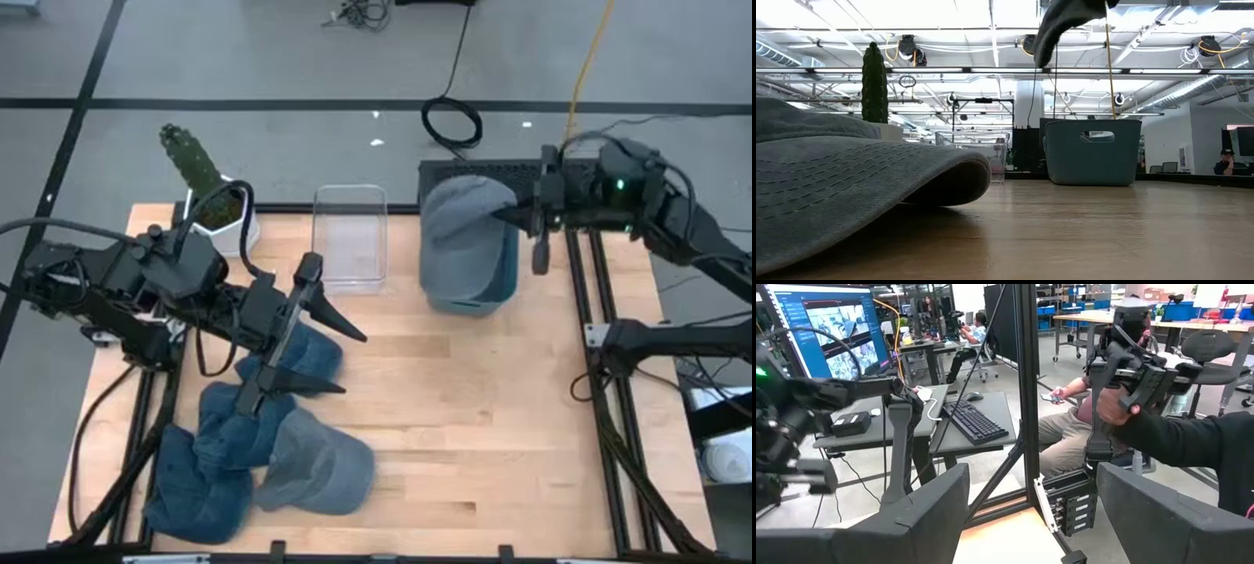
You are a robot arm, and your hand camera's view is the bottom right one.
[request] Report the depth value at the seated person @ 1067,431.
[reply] 1.57 metres
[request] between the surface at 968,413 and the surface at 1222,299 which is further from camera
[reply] the surface at 1222,299
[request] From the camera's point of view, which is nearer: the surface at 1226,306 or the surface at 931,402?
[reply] the surface at 931,402
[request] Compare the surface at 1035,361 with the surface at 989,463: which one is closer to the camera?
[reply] the surface at 1035,361
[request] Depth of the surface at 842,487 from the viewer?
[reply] 2.23 metres
